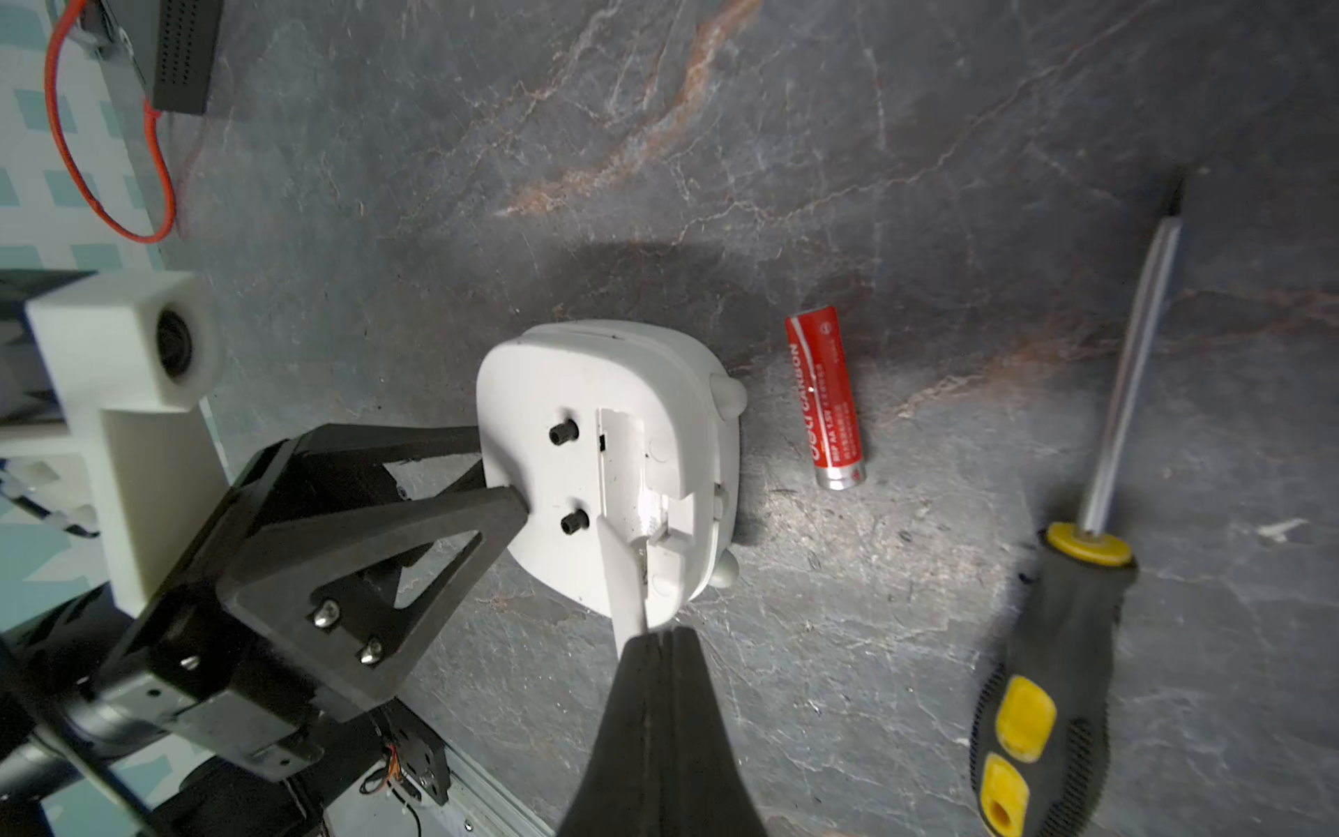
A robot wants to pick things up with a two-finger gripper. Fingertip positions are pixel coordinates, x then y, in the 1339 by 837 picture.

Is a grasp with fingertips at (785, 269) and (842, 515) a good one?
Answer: Yes

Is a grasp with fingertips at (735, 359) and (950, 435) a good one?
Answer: No

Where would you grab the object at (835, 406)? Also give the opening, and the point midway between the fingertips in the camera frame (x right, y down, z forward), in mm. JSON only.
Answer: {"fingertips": [[818, 220], [842, 543]], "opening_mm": 90, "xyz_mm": [50, -3, 135]}

